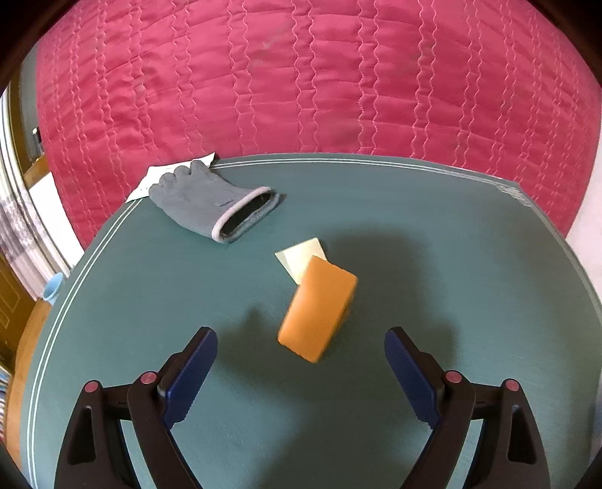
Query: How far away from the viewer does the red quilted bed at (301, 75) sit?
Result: 269 mm
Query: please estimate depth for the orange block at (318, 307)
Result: 130 mm
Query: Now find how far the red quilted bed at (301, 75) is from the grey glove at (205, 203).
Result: 248 mm
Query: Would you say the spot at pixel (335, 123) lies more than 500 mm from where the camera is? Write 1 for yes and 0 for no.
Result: 0
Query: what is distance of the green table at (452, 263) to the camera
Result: 183 mm
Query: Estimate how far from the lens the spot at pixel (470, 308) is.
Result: 150 mm
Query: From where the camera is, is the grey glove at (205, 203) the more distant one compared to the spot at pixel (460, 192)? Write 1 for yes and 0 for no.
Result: 0
